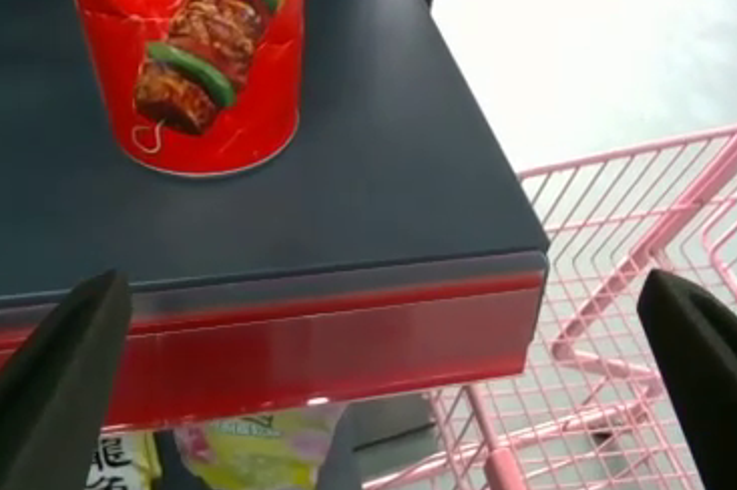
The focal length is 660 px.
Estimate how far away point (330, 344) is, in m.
0.220
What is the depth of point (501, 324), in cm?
23.4
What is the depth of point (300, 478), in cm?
55.0
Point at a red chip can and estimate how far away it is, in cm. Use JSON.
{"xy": [193, 15], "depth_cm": 18.4}
